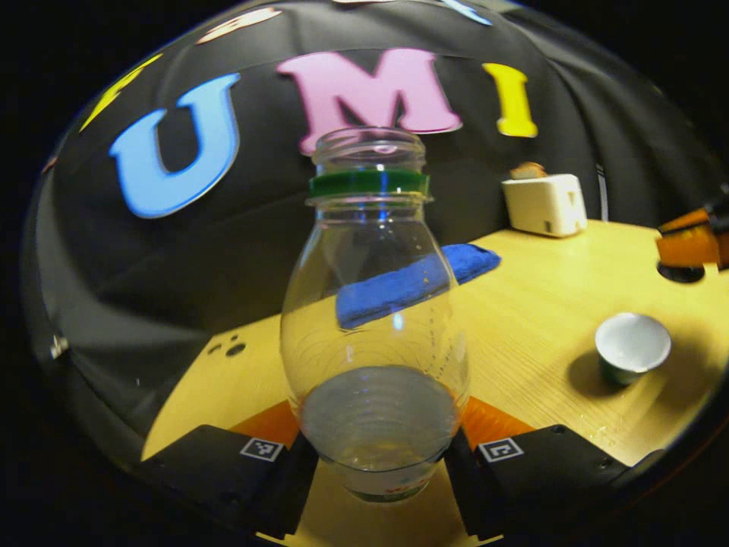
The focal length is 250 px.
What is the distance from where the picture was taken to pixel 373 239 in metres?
0.076

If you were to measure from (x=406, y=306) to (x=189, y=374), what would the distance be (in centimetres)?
48.7

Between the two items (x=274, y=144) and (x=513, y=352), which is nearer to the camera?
(x=513, y=352)

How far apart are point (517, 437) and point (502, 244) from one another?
1.715ft

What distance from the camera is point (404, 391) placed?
0.070 meters

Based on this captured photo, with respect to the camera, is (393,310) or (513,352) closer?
(393,310)

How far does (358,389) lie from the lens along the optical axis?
2.75 inches

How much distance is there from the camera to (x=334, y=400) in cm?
7.1

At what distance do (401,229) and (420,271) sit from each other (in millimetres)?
17

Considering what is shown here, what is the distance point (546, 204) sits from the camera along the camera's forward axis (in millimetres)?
393

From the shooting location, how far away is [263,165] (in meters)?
0.366

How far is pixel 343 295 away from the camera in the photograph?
72 mm

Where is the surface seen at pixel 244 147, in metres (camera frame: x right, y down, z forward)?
(-0.219, -0.253, 0.340)

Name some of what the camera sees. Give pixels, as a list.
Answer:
- teacup (632, 349)
- water bottle (373, 318)

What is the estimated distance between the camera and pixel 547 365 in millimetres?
164

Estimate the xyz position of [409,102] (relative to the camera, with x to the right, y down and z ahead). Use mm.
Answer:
(81, -387, 364)

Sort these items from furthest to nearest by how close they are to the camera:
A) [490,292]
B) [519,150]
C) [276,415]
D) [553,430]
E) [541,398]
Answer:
[519,150], [490,292], [541,398], [276,415], [553,430]

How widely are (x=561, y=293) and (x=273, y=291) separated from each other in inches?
20.00
